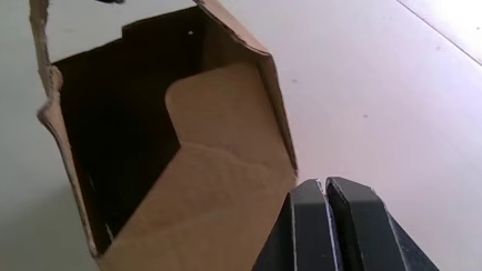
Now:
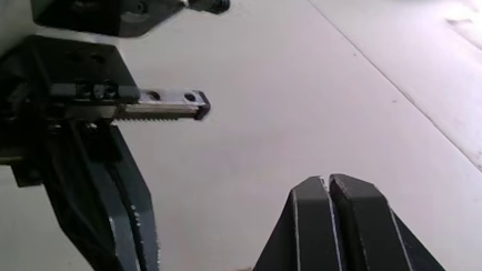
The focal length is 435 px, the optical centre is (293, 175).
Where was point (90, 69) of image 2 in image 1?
out of view
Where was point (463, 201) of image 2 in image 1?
[373, 18]
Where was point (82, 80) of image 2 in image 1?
out of view
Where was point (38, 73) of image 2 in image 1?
out of view
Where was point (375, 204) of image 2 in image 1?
on the gripper
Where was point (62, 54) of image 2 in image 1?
out of view
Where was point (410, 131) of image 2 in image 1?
out of view
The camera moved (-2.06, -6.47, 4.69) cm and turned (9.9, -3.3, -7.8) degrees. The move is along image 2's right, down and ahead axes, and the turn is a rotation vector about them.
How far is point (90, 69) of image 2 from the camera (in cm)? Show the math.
Match in image 1: out of view, so can't triangulate
Depth ≈ 15.0 cm
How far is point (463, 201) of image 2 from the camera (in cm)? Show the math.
Match in image 1: (373, 18)
Lens distortion: small
With the camera's turn undone = (373, 18) rotated by (-9.9, 3.3, 7.8) degrees = (410, 110)
Shift in y = 110 − 201 = -91 px
Pixels from centre = 110 − 175 = -65 px
Depth = (focal length × move down − pixels from centre × move ahead) ÷ shift = (435 × (-6.47) − (-65) × 4.69) ÷ (-91) = (-2814.45 − (-304.85)) ÷ (-91) = -2509.6 ÷ (-91) = 27.6 cm
